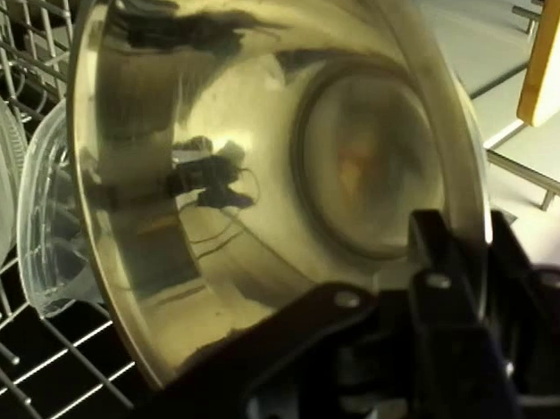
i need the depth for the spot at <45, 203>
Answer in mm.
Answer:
Its depth is about 438 millimeters.
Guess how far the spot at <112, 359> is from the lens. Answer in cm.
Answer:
Depth: 56.6 centimeters.
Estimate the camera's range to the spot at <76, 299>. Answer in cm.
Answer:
48.6 centimeters from the camera.
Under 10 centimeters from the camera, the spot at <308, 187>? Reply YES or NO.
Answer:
NO.
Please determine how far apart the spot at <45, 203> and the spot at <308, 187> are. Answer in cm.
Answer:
26.3 centimeters or so.
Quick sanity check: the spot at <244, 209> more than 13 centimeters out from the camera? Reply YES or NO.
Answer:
YES.
